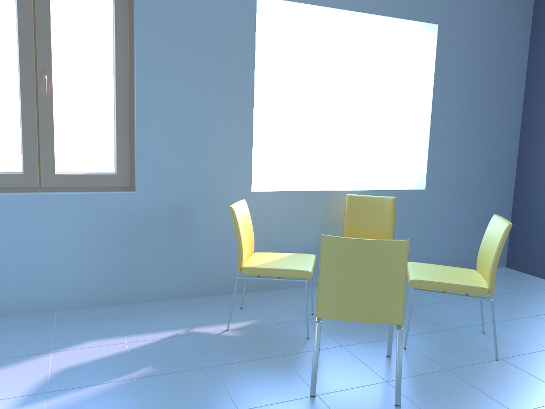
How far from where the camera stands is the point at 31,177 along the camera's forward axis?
8.98 ft

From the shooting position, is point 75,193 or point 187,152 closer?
point 75,193

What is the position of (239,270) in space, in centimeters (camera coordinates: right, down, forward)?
(-18, 36, 260)

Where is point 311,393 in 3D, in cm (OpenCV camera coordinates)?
(17, 80, 199)

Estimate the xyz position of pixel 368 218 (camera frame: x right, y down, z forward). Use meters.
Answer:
(0.67, 0.10, 3.32)

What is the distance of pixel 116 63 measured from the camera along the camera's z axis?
282 cm

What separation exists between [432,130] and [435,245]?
0.94m

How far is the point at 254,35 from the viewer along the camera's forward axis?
10.1 ft

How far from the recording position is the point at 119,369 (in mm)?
2170

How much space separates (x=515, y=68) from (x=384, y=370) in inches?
118

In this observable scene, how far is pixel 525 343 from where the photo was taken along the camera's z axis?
103 inches

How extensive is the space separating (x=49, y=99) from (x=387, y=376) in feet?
7.72

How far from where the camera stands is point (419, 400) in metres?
2.00

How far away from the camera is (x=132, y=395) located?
196 centimetres

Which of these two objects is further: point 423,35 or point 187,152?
point 423,35

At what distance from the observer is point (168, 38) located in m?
2.87

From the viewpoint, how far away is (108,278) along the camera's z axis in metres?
2.93

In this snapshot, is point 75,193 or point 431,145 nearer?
point 75,193

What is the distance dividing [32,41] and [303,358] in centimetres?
227

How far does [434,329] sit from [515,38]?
2620mm

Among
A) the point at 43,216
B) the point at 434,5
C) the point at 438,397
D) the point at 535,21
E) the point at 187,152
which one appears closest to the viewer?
the point at 438,397

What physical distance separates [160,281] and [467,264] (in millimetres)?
2601

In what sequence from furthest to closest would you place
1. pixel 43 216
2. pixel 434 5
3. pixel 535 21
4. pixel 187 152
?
pixel 535 21 → pixel 434 5 → pixel 187 152 → pixel 43 216
